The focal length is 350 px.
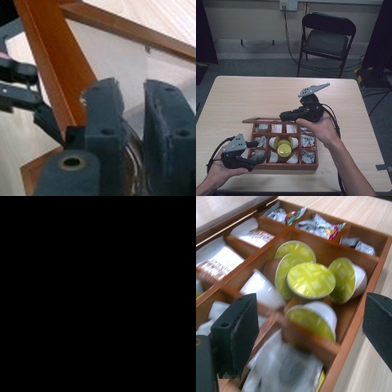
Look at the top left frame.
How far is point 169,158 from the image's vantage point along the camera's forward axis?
3.09 inches

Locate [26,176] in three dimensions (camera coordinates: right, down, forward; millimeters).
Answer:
(-61, 66, 297)

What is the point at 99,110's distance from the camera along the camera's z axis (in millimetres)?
92

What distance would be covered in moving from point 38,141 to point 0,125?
0.064m

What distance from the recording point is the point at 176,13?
0.441m

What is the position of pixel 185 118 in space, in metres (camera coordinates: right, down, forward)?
(0.021, 0.005, 0.084)

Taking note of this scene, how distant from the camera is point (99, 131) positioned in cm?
8.1

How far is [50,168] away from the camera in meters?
0.071

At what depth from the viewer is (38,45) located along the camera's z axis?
17.1cm

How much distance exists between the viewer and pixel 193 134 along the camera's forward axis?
0.078m

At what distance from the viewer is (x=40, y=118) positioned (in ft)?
0.817

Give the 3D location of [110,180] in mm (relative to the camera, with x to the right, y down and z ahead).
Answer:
(3, 19, 82)

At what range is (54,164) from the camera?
2.81 inches
